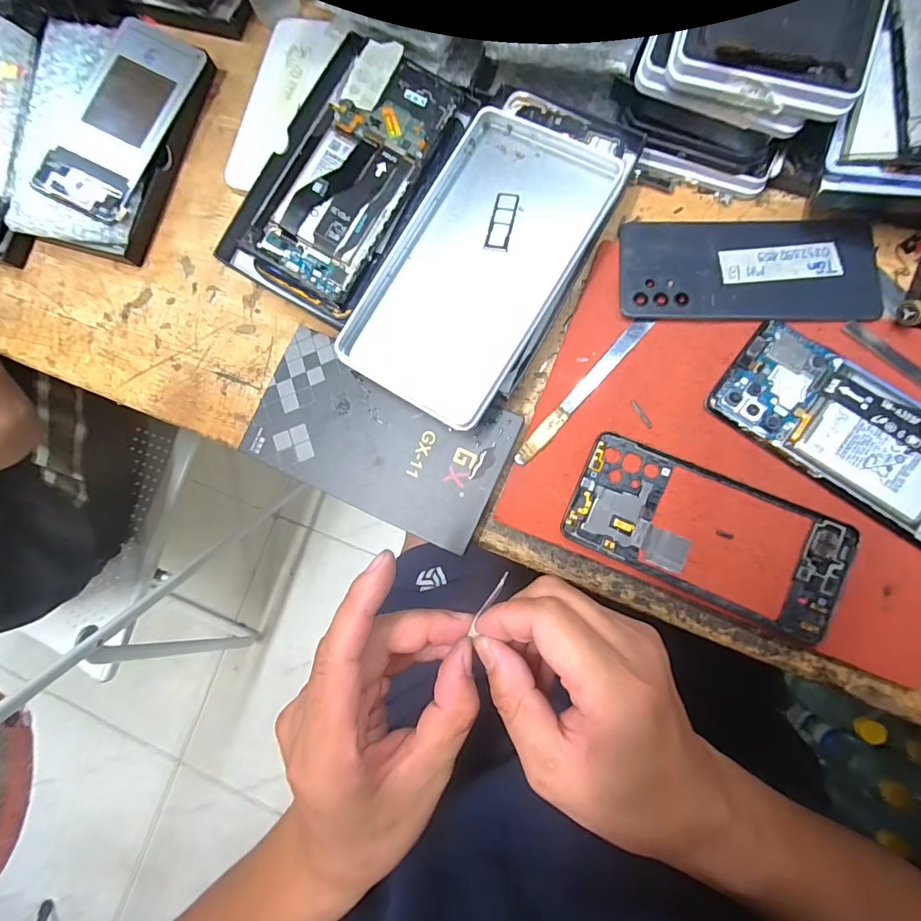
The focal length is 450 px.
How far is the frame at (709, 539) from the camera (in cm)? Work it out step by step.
Endpoints: (576, 483), (842, 590)
Real span: about 17.3 cm
Span in the image = sqrt((842 - 576)^2 + (590 - 483)^2) = 287 px
Depth = focal length * real span / span in the image = 450 * 17.3 / 287 = 27.1 cm
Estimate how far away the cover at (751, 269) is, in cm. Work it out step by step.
Endpoints: (618, 269), (879, 269)
Real span: about 16.7 cm
Span in the image = 879 - 618 = 261 px
Depth = focal length * real span / span in the image = 450 * 16.7 / 261 = 28.8 cm
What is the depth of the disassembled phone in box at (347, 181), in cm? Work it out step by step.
Endpoints: (415, 63), (272, 291)
Real span: about 17.9 cm
Span in the image = sqrt((415 - 272)^2 + (291 - 63)^2) = 269 px
Depth = focal length * real span / span in the image = 450 * 17.9 / 269 = 29.9 cm
